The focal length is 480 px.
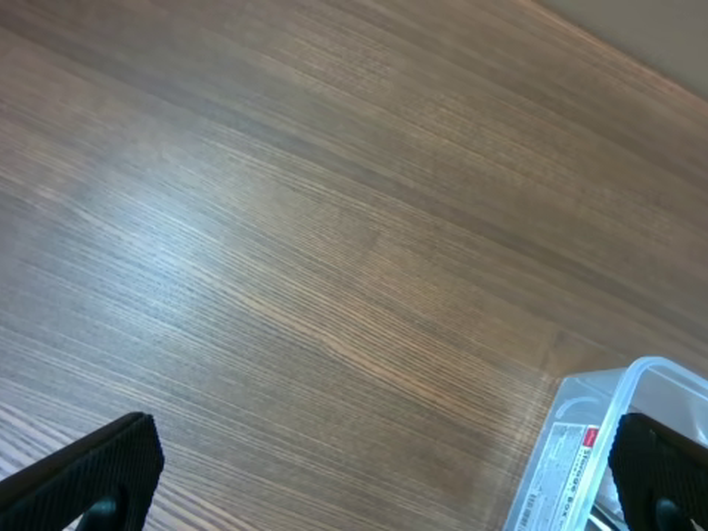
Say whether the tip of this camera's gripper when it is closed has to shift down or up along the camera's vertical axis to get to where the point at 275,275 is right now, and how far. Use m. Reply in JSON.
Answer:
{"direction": "up", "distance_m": 0.027}

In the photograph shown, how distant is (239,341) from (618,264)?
12.32 inches

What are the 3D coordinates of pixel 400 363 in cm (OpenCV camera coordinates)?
(3.5, 7.3, 35.3)

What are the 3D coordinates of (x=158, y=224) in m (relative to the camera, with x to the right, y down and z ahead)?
(-0.141, -0.029, 0.358)

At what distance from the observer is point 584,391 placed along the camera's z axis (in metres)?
0.308

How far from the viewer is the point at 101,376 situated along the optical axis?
1.086ft

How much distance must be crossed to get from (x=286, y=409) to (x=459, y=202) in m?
0.208

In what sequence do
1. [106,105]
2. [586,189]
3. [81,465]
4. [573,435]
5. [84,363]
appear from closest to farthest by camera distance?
[81,465] → [573,435] → [84,363] → [106,105] → [586,189]

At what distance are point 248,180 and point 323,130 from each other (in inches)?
2.87

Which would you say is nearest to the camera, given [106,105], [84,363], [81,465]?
[81,465]

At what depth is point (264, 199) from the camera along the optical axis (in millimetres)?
370

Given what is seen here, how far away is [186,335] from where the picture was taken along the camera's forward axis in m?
0.343

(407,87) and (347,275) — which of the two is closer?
(347,275)

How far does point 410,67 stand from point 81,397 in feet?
1.164

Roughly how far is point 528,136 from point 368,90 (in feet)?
0.475

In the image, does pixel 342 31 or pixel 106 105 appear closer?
pixel 106 105

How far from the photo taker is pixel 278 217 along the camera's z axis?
368 mm

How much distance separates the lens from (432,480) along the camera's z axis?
0.337 metres

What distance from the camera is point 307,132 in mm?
387

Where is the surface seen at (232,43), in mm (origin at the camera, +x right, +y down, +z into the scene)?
(-98, -181, 398)

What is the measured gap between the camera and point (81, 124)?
0.369 metres

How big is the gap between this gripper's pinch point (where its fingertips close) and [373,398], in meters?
0.258

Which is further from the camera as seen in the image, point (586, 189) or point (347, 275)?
point (586, 189)

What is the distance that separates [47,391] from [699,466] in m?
0.364

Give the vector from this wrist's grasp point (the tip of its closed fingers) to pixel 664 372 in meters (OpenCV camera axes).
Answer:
(0.175, 0.028, 0.170)

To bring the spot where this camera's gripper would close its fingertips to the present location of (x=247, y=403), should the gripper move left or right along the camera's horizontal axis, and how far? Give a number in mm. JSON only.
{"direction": "left", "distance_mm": 79}

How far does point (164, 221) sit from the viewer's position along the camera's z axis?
1.178 feet
